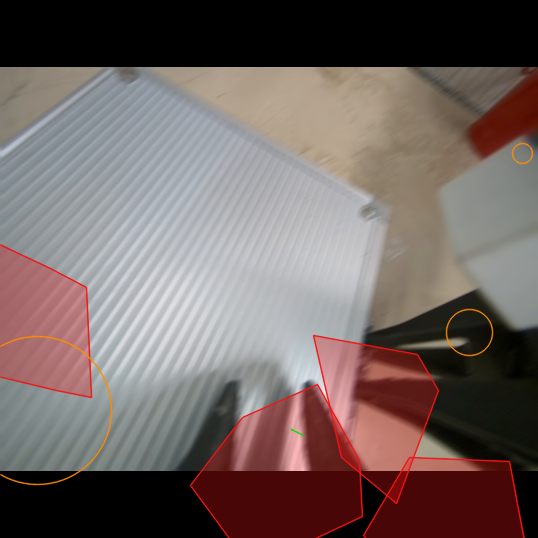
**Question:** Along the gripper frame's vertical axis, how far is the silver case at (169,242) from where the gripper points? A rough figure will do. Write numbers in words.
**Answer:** up: five centimetres

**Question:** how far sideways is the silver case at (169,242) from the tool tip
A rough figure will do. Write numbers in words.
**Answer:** left: five centimetres

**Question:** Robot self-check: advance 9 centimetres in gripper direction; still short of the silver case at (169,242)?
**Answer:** no

